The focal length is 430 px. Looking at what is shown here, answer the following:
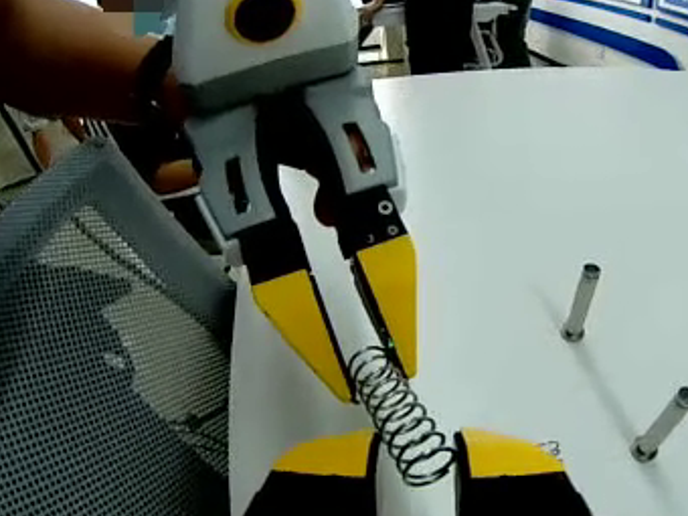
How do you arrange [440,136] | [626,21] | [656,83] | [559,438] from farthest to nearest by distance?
[626,21] → [656,83] → [440,136] → [559,438]

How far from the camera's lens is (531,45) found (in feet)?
11.179

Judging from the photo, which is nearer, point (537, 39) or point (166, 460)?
point (166, 460)

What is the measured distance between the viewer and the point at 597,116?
1.750 ft

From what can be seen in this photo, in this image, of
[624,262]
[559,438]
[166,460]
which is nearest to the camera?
[559,438]

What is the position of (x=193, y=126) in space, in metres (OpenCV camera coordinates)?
(-0.065, -0.053, 0.166)

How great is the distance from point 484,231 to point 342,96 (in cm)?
22.5

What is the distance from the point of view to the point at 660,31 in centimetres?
183.4

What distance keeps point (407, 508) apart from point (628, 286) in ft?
0.755

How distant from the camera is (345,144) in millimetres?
162

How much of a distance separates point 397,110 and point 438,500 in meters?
0.546

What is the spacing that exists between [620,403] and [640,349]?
0.049m

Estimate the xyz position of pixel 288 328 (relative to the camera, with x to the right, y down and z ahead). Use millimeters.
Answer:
(-18, 23, 137)

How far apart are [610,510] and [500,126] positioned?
491 millimetres

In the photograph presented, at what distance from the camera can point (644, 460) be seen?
0.564ft

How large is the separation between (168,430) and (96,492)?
0.248ft

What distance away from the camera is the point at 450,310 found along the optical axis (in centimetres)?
29.0

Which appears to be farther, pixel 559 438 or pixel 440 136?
pixel 440 136

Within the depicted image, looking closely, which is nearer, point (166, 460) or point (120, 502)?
point (120, 502)

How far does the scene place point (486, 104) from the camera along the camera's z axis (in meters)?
0.602

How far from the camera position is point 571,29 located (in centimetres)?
273.6

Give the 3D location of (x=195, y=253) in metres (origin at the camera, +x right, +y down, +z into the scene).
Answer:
(-0.119, -0.002, 0.327)

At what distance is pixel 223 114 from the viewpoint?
0.168m
